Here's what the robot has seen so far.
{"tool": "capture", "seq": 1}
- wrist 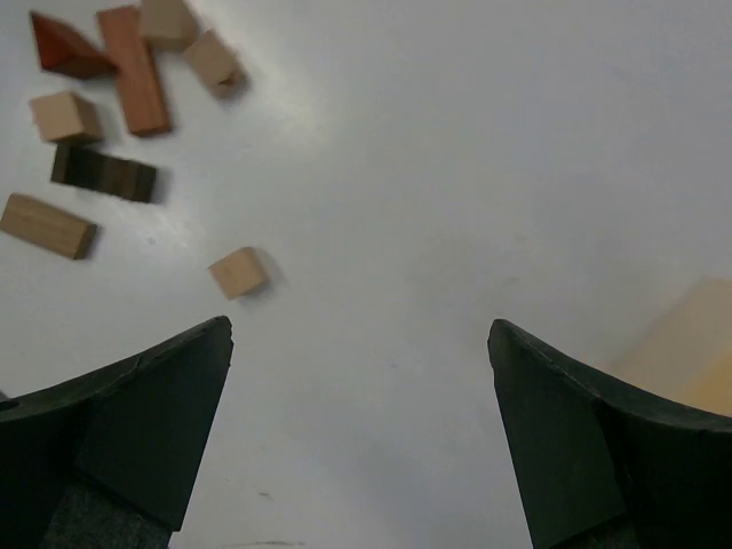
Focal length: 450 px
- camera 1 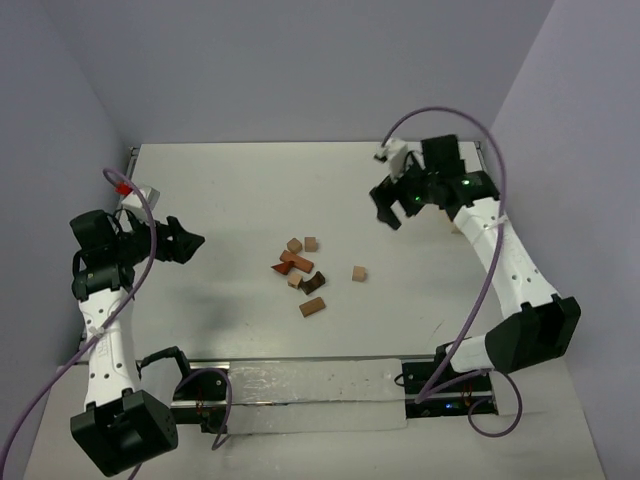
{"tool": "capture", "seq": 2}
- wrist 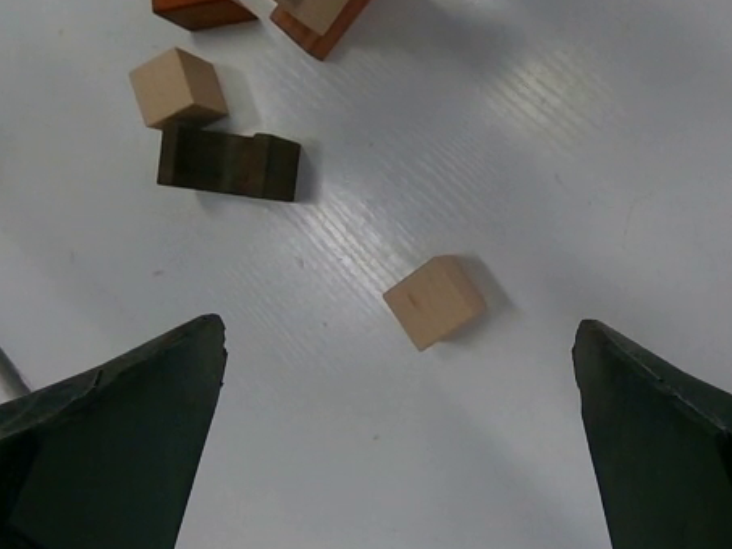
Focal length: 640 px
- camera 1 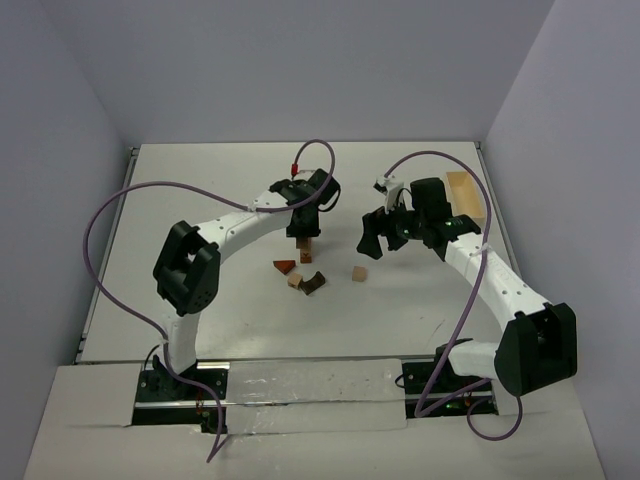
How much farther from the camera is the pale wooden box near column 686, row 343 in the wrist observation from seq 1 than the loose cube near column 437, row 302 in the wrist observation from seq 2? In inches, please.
5.1 inches
